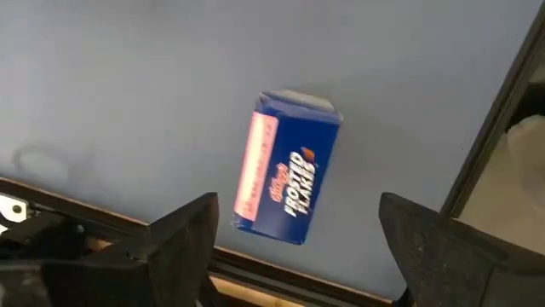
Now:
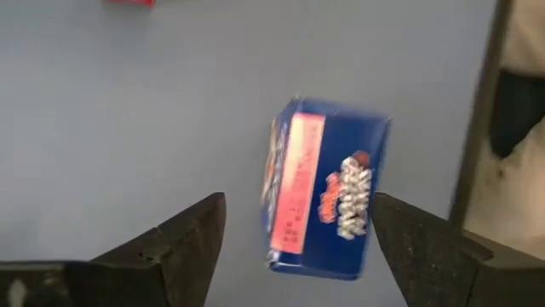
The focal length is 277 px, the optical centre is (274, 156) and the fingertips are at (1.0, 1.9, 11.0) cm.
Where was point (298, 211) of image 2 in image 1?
[254, 189]
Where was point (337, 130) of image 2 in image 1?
[289, 129]
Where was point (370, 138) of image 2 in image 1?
[318, 137]
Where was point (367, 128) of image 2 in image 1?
[317, 128]
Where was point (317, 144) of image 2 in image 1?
[271, 140]
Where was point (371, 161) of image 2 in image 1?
[316, 157]
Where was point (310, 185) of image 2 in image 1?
[263, 171]
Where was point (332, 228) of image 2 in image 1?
[280, 205]
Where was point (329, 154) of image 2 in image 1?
[281, 149]
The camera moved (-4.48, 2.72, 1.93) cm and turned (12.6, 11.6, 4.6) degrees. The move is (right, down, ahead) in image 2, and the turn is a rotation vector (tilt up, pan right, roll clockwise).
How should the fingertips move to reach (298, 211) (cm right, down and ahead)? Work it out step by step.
Same point in image 1: (254, 189)
Lens distortion: small
Corrected for the turn = (254, 189) rotated by (-12.6, -11.6, -4.6) degrees = (199, 260)
Shift in x = 199 - 298 = -99 px
Pixels from centre = 199 - 274 = -75 px
Depth = (focal length × move right - pixels from centre × move ahead) / shift = (277 × (-4.48) - (-75) × 1.93) / (-99) = (-1240.96 - (-144.75)) / (-99) = -1096.21 / (-99) = 11.1 cm
Right of the camera = (x - centre x) × depth / focal length = (298 - 274) × 11.1 / 277 = 1.0 cm
Down from the camera = (y - centre y) × depth / focal length = (211 - 156) × 11.1 / 277 = 2.2 cm
Offset = (right, down, depth) - fingertips = (1.0, 2.2, 11.1) - (1.0, 1.9, 11.0) = (0.0, 0.3, 0.1) cm
Is that point where the fingertips would close? yes
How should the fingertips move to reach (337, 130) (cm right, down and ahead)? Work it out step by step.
Same point in image 1: (289, 129)
Lens distortion: small
Corrected for the turn = (289, 129) rotated by (-12.6, -11.6, -4.6) degrees = (233, 192)
Shift in x = 233 - 337 = -104 px
Pixels from centre = 233 - 274 = -41 px
Depth = (focal length × move right - pixels from centre × move ahead) / shift = (277 × (-4.48) - (-41) × 1.93) / (-104) = (-1240.96 - (-79.13)) / (-104) = -1161.83 / (-104) = 11.2 cm
Right of the camera = (x - centre x) × depth / focal length = (337 - 274) × 11.2 / 277 = 2.5 cm
Down from the camera = (y - centre y) × depth / focal length = (130 - 156) × 11.2 / 277 = -1.1 cm
Offset = (right, down, depth) - fingertips = (2.5, -1.1, 11.2) - (1.0, 1.9, 11.0) = (1.5, -3.0, 0.2) cm
Is that point where the fingertips would close? no
